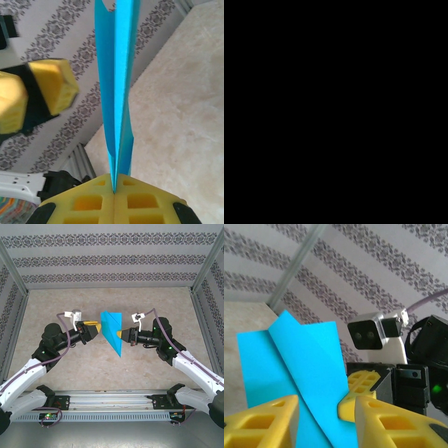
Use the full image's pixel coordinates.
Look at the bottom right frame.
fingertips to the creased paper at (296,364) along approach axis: 4.9 centimetres
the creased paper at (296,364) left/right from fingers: Left 2.4 centimetres
